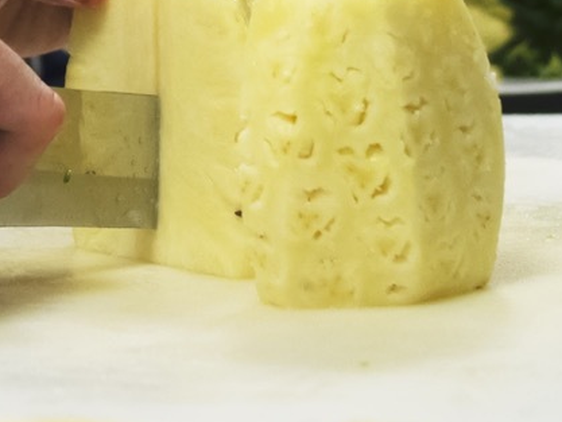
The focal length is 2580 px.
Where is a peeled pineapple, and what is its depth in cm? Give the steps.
Pixel: (306, 128)
Edges: (76, 22), (496, 219)
Size in the image = sqrt((496 - 76)^2 + (219 - 22)^2) = 464 px
Physical size: about 13.9 cm
Depth = focal length * physical size / size in the image = 2580 * 13.9 / 464 = 77.3 cm
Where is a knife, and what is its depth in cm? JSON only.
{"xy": [49, 194], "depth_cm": 83.8}
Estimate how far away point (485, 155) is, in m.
0.780
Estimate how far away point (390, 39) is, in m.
0.762
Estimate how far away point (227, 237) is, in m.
0.809
